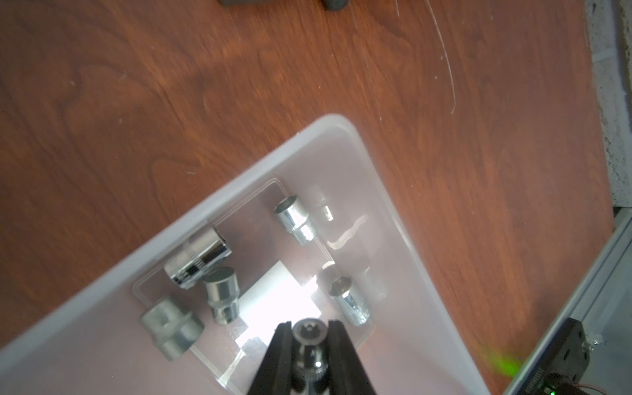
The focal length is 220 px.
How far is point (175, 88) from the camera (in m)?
0.11
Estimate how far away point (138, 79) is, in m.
0.10
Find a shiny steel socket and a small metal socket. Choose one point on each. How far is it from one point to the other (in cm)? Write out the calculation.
Shiny steel socket: at (293, 216), depth: about 12.4 cm
Small metal socket: at (174, 327), depth: about 10.1 cm
Difference in the image plane: about 7.0 cm
Depth difference = 12.4 - 10.1 = 2.3 cm
Distance = sqrt(difference in the image plane^2 + depth difference^2) = sqrt(7.0^2 + 2.3^2) = 7.4 cm
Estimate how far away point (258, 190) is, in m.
0.12
